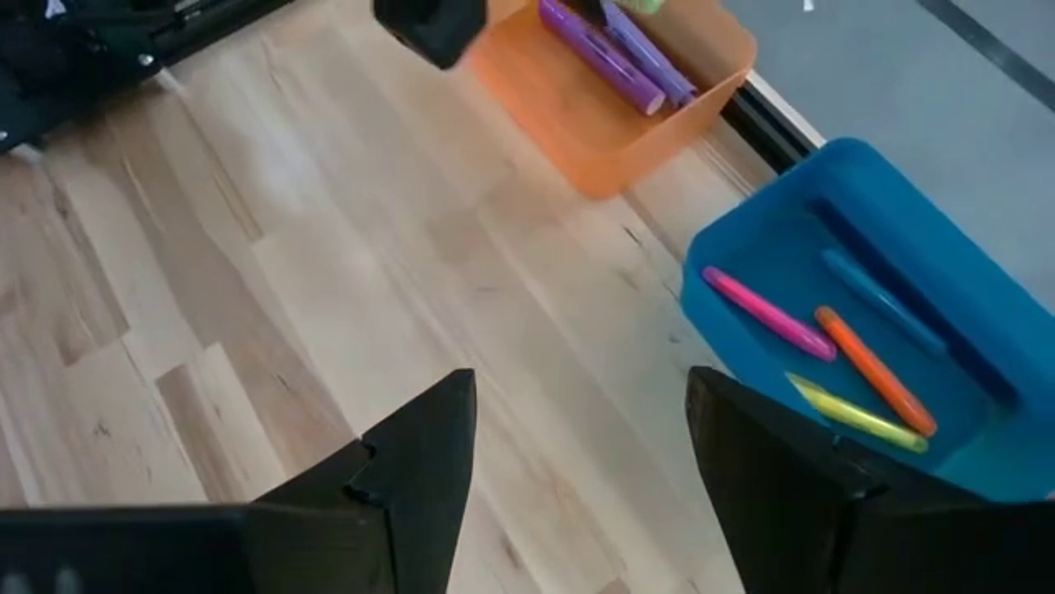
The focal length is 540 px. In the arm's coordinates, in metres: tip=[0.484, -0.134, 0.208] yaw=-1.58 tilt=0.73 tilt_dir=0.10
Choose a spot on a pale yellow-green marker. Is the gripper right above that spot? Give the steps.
Pale yellow-green marker: at (862, 418)
Spot straight below the gripper: (590, 461)
Error right in the picture ≈ 0.152 m
Error up in the picture ≈ 0.021 m
Picture right, in the arm's axes = (cos(yaw), sin(yaw)) = (cos(-1.58), sin(-1.58)) = (-0.009, -1.000)
Picture up, in the arm's axes = (-sin(yaw), cos(yaw)) = (1.000, -0.009)
Move = error right · picture right + error up · picture up = 0.152 · (-0.009, -1.000) + 0.021 · (1.000, -0.009) = (0.020, -0.152) m
Goal = tip + move = (0.484, -0.134) + (0.020, -0.152) = (0.504, -0.286) m
Length of the move = √(0.020² + (-0.152)²) = 0.153 m
Lined up (within 0.02 m)? 0.153 ≥ 0.02, so no
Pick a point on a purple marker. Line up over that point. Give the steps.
Purple marker: at (587, 42)
Spot straight below the gripper: (590, 461)
Error right in the picture ≈ 0.008 m
Error up in the picture ≈ 0.284 m
Picture right, in the arm's axes = (cos(yaw), sin(yaw)) = (cos(-1.58), sin(-1.58)) = (-0.009, -1.000)
Picture up, in the arm's axes = (-sin(yaw), cos(yaw)) = (1.000, -0.009)
Move = error right · picture right + error up · picture up = 0.008 · (-0.009, -1.000) + 0.284 · (1.000, -0.009) = (0.284, -0.011) m
Goal = tip + move = (0.484, -0.134) + (0.284, -0.011) = (0.768, -0.145) m
Length of the move = √(0.284² + (-0.011)²) = 0.284 m
Lined up before the move (within 0.02 m)? 0.284 ≥ 0.02, so no
